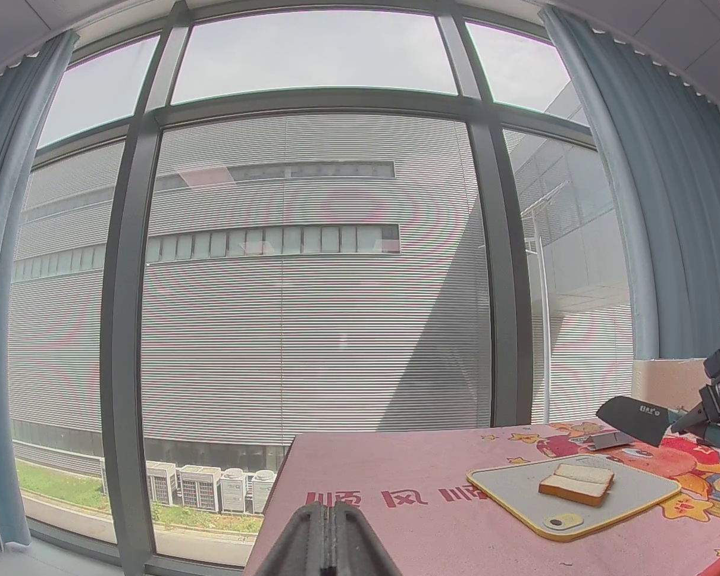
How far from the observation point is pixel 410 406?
3.548 ft

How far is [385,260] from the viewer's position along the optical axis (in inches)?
46.66

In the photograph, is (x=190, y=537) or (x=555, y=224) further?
(x=555, y=224)

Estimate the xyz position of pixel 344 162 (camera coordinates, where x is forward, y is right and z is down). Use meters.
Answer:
(1.263, -0.053, -0.518)

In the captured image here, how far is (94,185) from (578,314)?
2.197 metres

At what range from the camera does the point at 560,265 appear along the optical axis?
1236 millimetres

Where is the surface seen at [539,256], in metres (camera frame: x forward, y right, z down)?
(1.235, 0.745, -0.150)

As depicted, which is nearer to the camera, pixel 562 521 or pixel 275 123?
pixel 562 521

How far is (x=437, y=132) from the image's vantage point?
1346mm

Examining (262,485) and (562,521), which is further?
(262,485)

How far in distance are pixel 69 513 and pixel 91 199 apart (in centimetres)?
147.3

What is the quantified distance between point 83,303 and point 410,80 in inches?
69.91

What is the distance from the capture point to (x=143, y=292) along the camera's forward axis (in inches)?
42.05

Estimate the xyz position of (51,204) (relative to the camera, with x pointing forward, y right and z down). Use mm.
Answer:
(1075, -1460, -494)

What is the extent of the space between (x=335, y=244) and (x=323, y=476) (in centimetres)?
90.8

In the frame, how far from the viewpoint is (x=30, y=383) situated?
0.888 metres

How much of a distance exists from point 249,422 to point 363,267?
71.6cm

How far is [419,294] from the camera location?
3.846ft

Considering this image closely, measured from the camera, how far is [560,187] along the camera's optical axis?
1.328 meters

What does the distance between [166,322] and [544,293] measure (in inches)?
59.36

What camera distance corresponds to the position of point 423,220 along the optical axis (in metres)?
1.238
